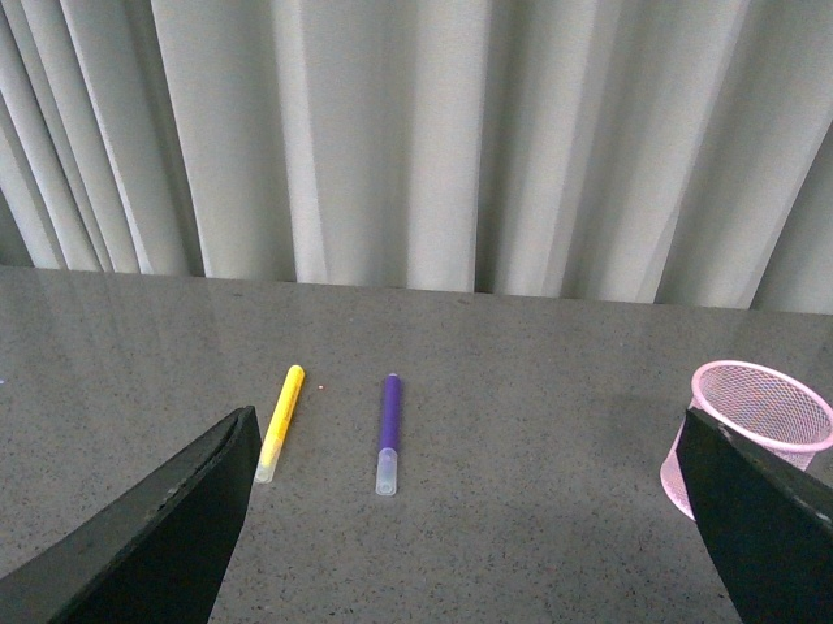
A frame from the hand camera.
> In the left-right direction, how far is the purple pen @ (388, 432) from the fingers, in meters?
left 0.032 m
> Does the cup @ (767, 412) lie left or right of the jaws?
right
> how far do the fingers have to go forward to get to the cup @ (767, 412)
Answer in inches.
approx. 8.8 in
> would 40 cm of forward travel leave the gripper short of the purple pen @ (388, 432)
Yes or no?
no
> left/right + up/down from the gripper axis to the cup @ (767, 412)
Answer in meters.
right 0.256 m / down 0.185 m
